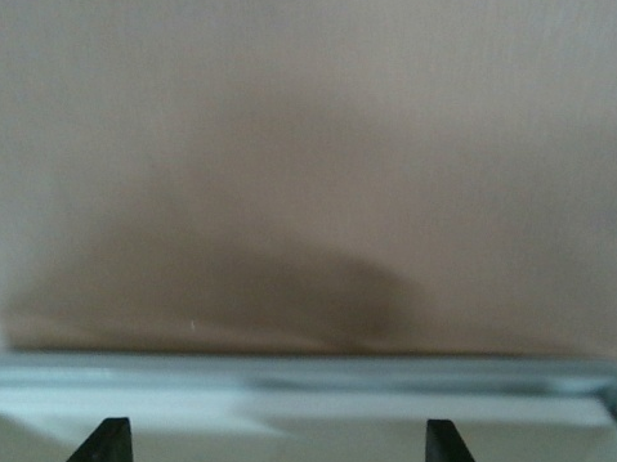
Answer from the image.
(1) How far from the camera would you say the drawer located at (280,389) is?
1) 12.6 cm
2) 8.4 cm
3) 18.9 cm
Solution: 3
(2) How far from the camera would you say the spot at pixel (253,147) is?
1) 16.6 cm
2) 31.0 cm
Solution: 1
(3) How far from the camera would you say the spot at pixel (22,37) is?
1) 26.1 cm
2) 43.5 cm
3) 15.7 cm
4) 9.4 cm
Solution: 3
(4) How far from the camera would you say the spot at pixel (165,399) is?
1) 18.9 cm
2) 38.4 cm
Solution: 1
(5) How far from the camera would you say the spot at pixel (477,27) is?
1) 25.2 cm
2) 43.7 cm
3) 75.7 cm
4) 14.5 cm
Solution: 4
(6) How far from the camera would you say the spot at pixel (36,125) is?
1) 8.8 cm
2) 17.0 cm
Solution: 2
